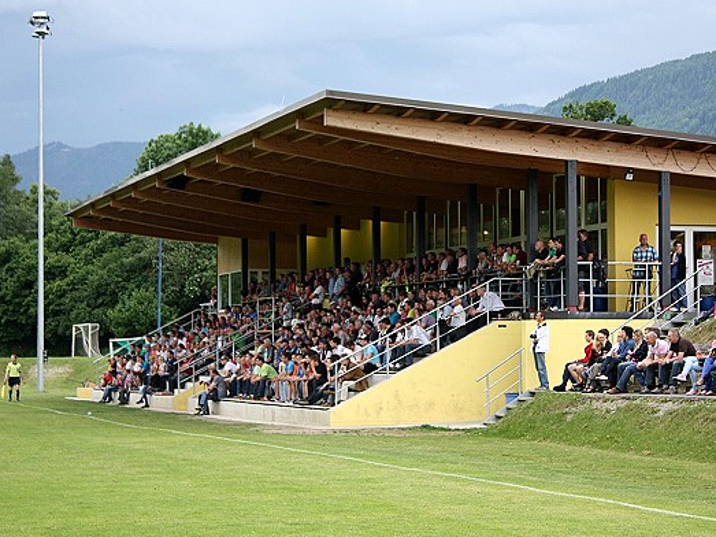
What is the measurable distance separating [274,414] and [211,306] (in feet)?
78.1

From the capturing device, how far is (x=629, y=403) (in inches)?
887

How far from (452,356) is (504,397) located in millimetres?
1459

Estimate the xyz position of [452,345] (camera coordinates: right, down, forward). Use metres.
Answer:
(1.93, 1.58, 28.61)

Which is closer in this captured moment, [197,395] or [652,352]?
[652,352]

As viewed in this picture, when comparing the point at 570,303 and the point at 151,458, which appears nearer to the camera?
the point at 151,458

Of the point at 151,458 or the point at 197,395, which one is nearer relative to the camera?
the point at 151,458

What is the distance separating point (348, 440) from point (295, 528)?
1218cm

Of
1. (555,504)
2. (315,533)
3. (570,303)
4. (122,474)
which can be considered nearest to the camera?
(315,533)

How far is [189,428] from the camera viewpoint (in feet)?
91.4

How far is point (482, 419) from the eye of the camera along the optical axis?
2879 centimetres

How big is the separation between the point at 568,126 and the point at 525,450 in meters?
9.38

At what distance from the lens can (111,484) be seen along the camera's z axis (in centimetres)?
1533

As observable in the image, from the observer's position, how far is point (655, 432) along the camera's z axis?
20.9 m

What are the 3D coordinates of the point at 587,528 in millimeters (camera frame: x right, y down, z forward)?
(1870, 2109, 11375)

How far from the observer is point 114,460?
18.6 metres

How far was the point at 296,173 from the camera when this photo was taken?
3489cm

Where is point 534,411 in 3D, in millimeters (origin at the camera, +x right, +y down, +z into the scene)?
(3134, 2539, 24835)

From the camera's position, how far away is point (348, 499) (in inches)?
534

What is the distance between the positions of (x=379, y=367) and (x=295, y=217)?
54.7 feet

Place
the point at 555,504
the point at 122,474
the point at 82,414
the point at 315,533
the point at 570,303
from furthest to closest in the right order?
the point at 82,414 → the point at 570,303 → the point at 122,474 → the point at 555,504 → the point at 315,533

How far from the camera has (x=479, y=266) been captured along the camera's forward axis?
105 feet

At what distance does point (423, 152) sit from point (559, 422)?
7547 millimetres
